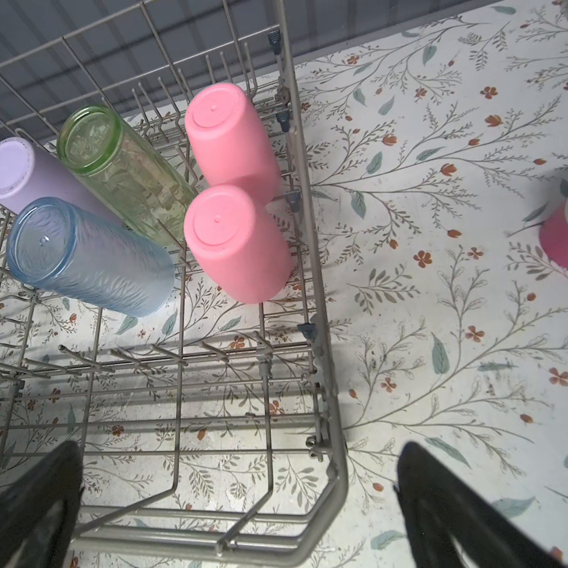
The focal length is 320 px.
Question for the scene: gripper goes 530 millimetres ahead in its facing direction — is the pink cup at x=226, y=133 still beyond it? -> no
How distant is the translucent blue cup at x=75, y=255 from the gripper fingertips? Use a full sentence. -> The translucent blue cup at x=75, y=255 lies roughly 199 millimetres from the fingertips.
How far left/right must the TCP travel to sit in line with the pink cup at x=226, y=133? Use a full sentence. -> For the fingers to line up with the pink cup at x=226, y=133, the hand should shift 8 millimetres to the left.
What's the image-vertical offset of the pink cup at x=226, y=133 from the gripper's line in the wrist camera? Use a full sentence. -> In the end effector frame, the vertical misalignment between the approach axis and the pink cup at x=226, y=133 is 68 millimetres up.
